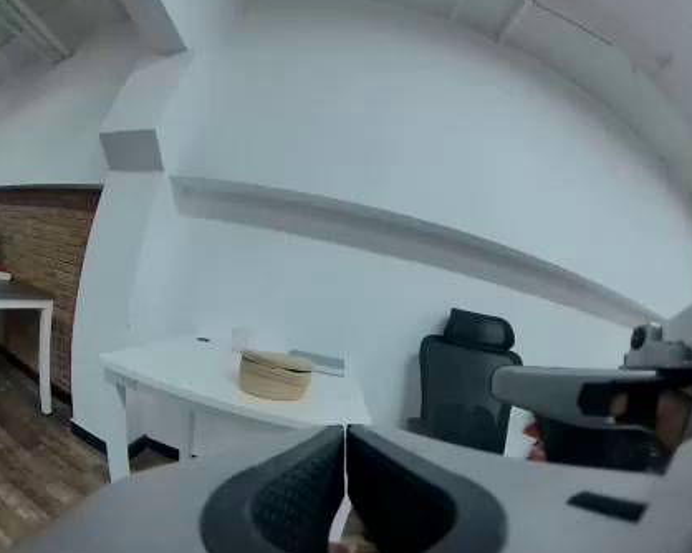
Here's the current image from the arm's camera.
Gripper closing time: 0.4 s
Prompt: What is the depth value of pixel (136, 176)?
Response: Approximately 100.9 cm.

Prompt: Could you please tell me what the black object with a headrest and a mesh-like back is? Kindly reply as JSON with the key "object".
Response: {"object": "office chair"}

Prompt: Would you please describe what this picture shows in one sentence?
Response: A gripper's wide-angle view shows a white-walled room with a woven basket on a white desk, a black office chair nearby, and a brick wall and wooden floor to the left.

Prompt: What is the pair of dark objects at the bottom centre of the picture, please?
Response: They are the two jaws of a gripper.

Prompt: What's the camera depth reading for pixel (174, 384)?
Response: Approximately 52.5 cm.

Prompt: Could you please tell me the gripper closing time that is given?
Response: The gripper closing time is 0.4 s.

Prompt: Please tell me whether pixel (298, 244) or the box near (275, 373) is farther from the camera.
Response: Pixel (298, 244).

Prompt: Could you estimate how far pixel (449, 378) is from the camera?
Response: Approximately 99.5 cm.

